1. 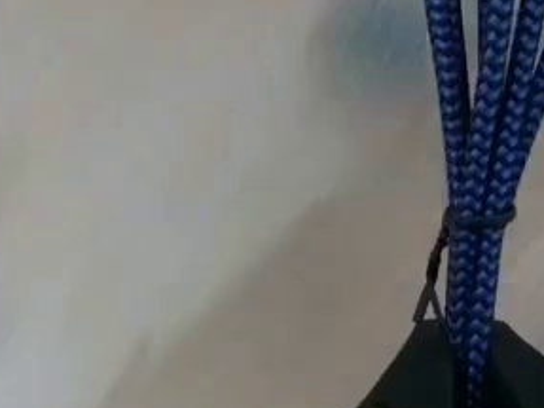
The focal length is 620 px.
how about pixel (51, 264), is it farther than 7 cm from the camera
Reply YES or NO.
YES

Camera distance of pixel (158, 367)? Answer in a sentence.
It's 15.0 cm away.

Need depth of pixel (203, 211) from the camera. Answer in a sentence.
The camera is 15.0 cm from pixel (203, 211).

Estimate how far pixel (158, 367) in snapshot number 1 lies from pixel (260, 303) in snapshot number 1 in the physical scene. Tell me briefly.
Straight line: 2.8 cm.

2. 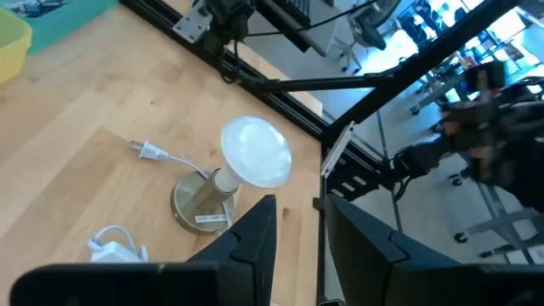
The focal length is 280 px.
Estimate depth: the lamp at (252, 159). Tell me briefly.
30.0 cm.

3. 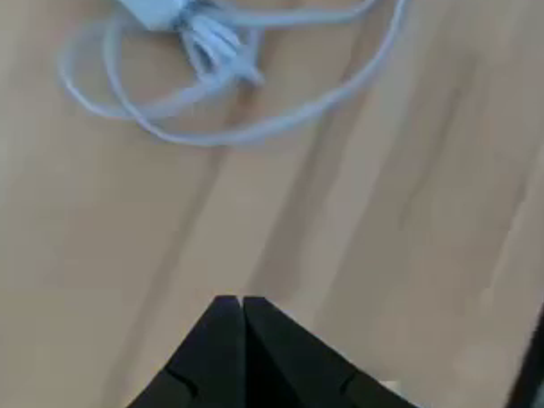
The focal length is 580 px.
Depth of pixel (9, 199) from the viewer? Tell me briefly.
Maybe 26.5 cm.

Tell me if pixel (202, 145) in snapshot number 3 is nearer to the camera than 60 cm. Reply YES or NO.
YES

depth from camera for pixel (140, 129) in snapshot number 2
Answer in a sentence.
Pixel (140, 129) in snapshot number 2 sits about 42.8 cm away.

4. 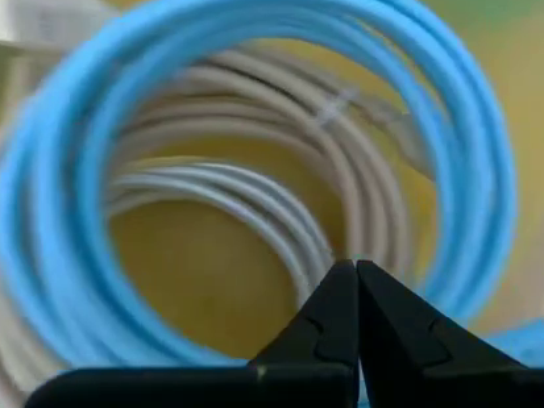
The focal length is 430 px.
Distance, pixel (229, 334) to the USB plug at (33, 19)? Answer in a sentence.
They're about 13.3 cm apart.

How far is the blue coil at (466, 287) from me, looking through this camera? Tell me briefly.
12.9 cm.

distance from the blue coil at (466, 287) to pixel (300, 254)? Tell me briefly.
Close to 6.4 cm.

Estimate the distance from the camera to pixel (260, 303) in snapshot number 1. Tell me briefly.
15.0 cm.

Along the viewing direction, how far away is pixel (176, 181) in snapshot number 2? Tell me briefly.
Roughly 41.7 cm.

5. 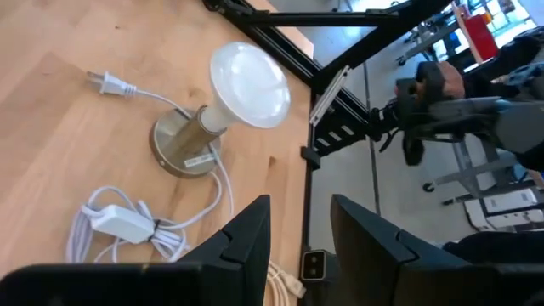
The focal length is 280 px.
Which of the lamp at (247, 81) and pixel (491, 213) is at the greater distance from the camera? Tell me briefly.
Looks like pixel (491, 213).

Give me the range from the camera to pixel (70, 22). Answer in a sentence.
The camera is 34.1 cm from pixel (70, 22).

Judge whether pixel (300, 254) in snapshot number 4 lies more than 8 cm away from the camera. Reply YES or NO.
YES

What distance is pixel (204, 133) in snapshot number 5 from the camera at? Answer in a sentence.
Pixel (204, 133) in snapshot number 5 sits about 32.5 cm away.

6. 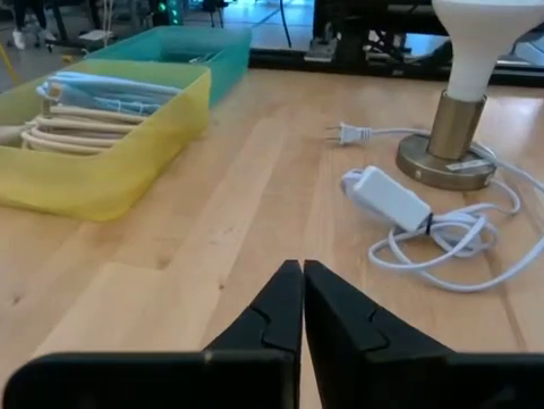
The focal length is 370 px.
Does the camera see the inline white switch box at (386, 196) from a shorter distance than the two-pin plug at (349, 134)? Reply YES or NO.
YES

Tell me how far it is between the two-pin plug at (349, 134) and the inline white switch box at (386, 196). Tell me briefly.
17.8 cm

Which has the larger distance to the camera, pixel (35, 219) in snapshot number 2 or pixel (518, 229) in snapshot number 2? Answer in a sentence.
Pixel (518, 229) in snapshot number 2 is the farther one.

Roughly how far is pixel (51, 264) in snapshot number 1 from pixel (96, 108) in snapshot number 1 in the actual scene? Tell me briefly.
Estimated: 3.6 cm.

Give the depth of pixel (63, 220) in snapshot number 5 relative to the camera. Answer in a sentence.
I'd estimate 26.3 cm.

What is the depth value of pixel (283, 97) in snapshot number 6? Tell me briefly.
Maybe 56.8 cm.

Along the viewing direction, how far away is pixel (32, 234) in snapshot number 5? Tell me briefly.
Close to 24.5 cm.

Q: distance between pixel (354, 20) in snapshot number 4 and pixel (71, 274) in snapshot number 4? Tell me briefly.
Just about 11.3 cm.

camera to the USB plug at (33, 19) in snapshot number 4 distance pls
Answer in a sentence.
The USB plug at (33, 19) in snapshot number 4 sits about 14.1 cm away.

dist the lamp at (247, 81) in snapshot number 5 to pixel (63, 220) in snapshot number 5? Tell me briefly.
About 22.2 cm, straight-line.

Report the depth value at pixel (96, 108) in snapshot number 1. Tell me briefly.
Estimated at 15.0 cm.

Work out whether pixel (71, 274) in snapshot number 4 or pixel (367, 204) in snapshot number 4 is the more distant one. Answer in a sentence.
Pixel (367, 204) in snapshot number 4 is farther.

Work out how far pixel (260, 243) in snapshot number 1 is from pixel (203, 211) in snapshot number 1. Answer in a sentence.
I get 1.5 cm.

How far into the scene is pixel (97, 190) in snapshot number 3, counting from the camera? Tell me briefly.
Somewhere near 28.0 cm.

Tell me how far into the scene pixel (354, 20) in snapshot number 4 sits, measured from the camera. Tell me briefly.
13.3 cm.

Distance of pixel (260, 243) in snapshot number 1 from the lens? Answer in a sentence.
I'd estimate 15.0 cm.

